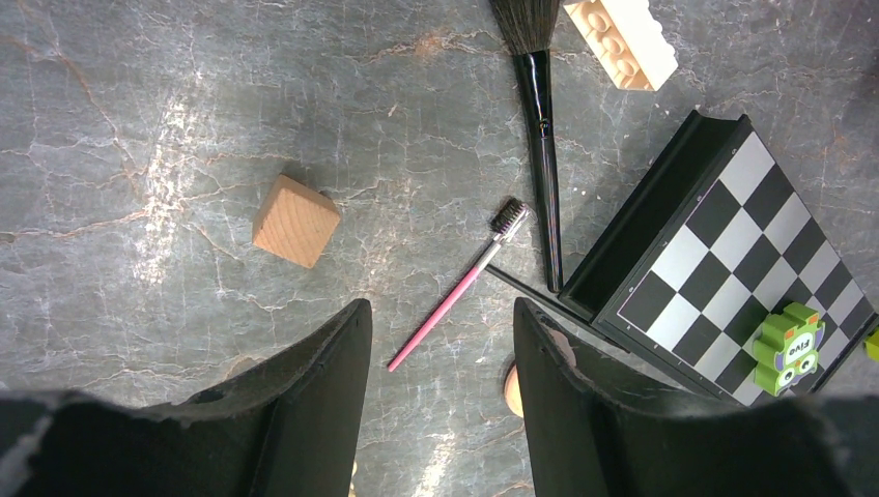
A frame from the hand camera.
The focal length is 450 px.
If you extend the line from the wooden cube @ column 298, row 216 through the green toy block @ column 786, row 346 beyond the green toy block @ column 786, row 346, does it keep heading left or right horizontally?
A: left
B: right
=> B: right
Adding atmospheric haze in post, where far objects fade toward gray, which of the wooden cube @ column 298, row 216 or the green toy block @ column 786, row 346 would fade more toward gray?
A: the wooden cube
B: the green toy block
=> B: the green toy block
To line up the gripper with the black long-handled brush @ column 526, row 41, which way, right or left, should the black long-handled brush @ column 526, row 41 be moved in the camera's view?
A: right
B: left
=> B: left
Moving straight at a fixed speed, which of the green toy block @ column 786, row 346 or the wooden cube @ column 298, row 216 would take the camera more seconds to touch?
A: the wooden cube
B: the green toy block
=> B: the green toy block
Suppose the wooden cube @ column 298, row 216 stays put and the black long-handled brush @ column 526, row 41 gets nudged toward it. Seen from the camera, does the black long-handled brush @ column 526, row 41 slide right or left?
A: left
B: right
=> A: left
